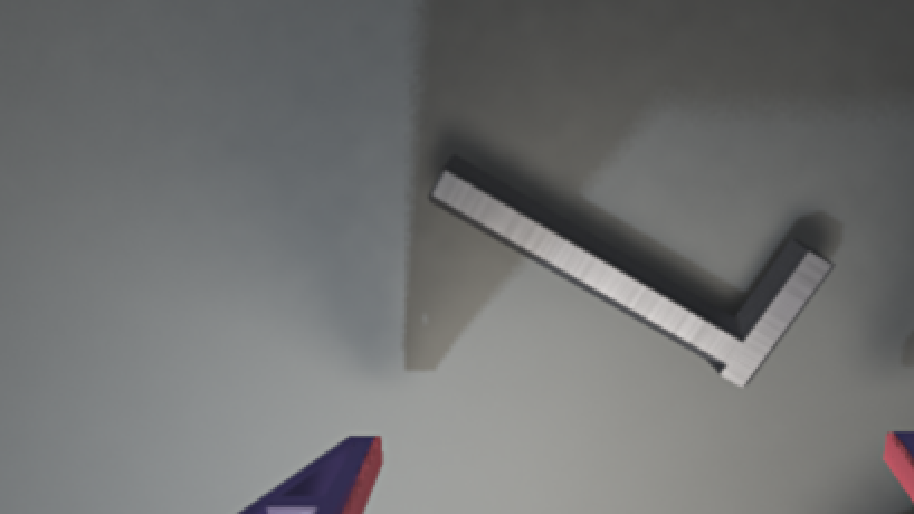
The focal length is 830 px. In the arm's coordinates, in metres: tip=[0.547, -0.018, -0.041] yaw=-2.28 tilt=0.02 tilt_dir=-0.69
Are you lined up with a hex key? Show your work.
Hex key: at (638, 280)
Where the gripper would land: (625, 404)
Gap right in the image ≈ 0.001 m
Gap up in the image ≈ 0.026 m
Image right, in the arm's axes = (cos(yaw), sin(yaw)) = (cos(-2.28), sin(-2.28)) = (-0.651, -0.759)
Image up, in the arm's axes = (-sin(yaw), cos(yaw)) = (0.759, -0.651)
Move = gap right · image right + gap up · image up = 0.001 · (-0.651, -0.759) + 0.026 · (0.759, -0.651) = (0.019, -0.018) m
New position = tip + move = (0.547, -0.018) + (0.019, -0.018) = (0.566, -0.036) m
Length of the move = √(0.019² + (-0.018)²) = 0.026 m
Lined up (within 0.02 m)? 0.026 ≥ 0.02, so no
